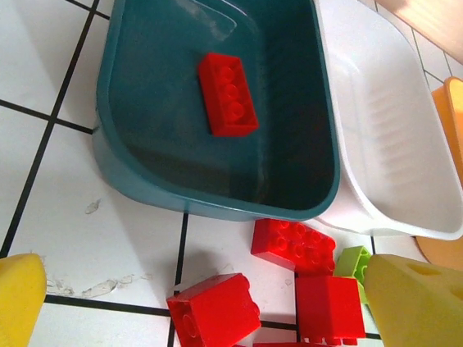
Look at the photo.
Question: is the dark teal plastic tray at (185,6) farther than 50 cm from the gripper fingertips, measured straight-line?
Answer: No

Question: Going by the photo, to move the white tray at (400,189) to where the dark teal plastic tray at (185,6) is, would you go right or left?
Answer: Left

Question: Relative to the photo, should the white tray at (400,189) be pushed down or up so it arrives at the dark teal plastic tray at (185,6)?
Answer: Up

